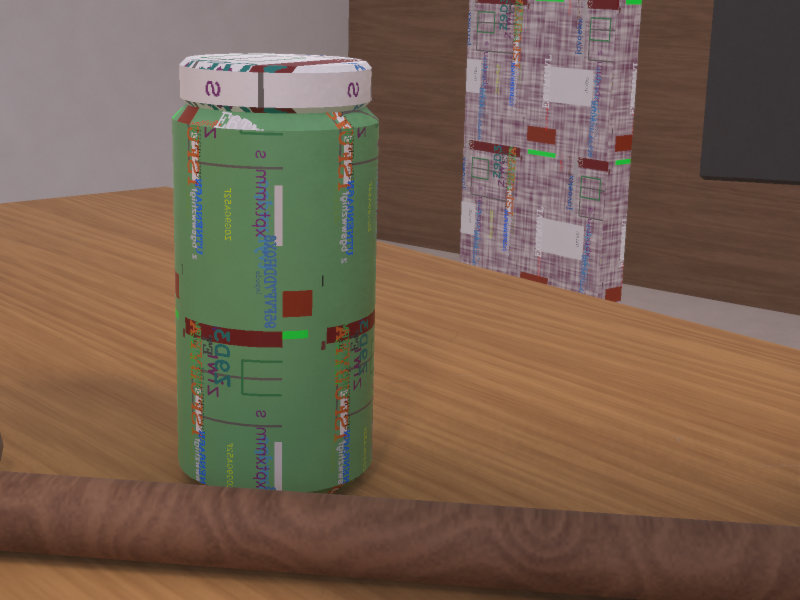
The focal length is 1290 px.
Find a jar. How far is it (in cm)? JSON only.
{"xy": [275, 270], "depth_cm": 42.2}
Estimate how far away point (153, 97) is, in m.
3.425
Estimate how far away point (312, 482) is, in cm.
44.4
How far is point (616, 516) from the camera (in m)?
0.383
